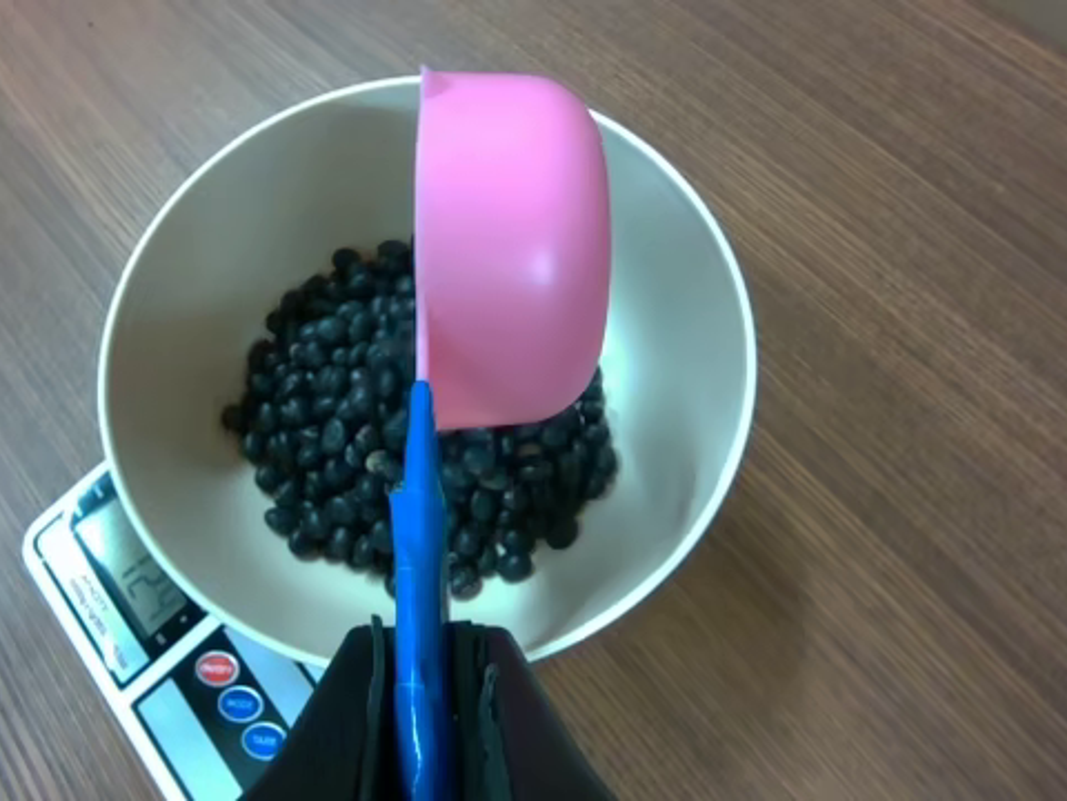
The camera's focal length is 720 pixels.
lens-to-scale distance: 23.8 cm
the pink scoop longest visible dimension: 6.7 cm
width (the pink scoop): 3.4 cm
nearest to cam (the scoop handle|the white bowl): The scoop handle
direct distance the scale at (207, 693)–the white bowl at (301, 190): 16.8 cm
